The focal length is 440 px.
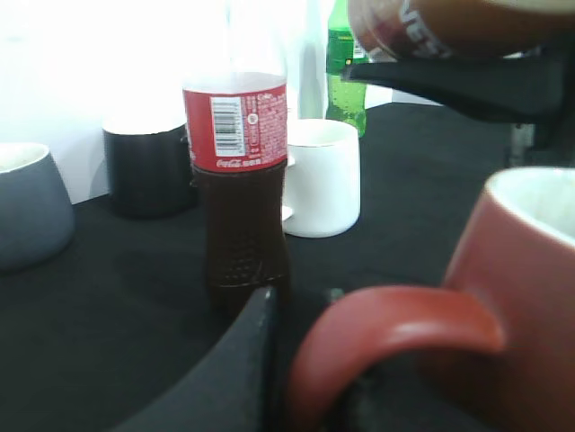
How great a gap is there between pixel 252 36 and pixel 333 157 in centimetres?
28.7

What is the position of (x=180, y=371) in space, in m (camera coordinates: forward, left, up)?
(0.252, 0.061, -0.096)

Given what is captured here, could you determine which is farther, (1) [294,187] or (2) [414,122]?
(2) [414,122]

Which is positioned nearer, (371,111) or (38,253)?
(38,253)

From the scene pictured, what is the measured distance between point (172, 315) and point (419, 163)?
353mm

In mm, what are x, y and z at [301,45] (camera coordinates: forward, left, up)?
(643, -20, 225)

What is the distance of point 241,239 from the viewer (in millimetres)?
267

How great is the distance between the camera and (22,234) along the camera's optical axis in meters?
0.337

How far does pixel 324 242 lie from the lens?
14.75 inches

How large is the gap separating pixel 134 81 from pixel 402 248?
32.8cm

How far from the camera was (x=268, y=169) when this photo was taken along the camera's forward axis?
0.249m

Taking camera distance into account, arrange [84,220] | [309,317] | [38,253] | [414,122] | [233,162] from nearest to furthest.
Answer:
[233,162] → [309,317] → [38,253] → [84,220] → [414,122]

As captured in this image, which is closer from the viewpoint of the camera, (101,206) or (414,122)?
(101,206)

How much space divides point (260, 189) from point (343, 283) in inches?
4.36

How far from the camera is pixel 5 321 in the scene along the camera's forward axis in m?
0.293

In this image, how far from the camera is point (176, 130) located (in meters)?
0.415

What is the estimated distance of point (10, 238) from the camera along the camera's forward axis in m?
0.333

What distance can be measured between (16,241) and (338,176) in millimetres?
254

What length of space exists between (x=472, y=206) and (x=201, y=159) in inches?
11.40

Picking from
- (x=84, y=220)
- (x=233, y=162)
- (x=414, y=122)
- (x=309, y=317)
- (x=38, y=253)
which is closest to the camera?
(x=233, y=162)

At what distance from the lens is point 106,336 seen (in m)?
0.279

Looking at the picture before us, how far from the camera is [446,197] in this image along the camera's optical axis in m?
0.445

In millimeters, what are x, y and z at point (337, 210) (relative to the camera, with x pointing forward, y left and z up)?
(378, -43, -8)
